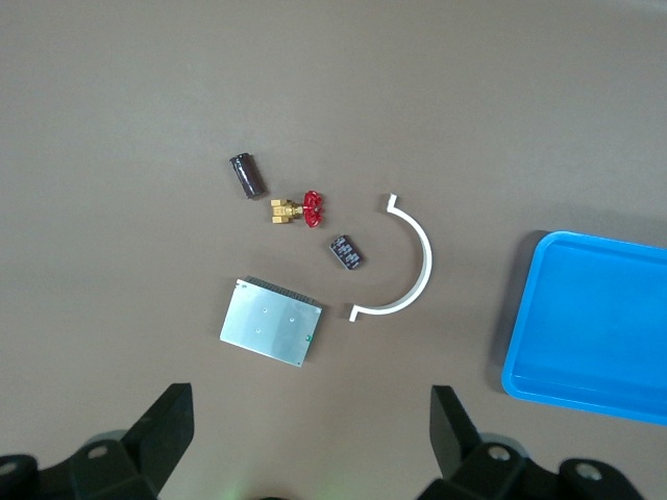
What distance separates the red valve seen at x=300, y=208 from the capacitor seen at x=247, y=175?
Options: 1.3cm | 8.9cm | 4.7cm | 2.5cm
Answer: 8.9cm
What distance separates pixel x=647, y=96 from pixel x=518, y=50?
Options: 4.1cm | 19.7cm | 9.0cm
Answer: 19.7cm
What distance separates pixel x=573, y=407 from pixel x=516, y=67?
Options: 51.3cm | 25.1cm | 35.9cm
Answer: 51.3cm
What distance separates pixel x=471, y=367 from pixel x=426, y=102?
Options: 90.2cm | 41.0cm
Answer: 41.0cm
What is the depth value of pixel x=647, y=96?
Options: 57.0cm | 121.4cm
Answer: 57.0cm
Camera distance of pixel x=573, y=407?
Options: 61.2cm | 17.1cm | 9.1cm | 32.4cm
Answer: 61.2cm
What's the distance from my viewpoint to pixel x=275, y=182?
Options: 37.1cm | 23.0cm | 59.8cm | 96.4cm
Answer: 59.8cm
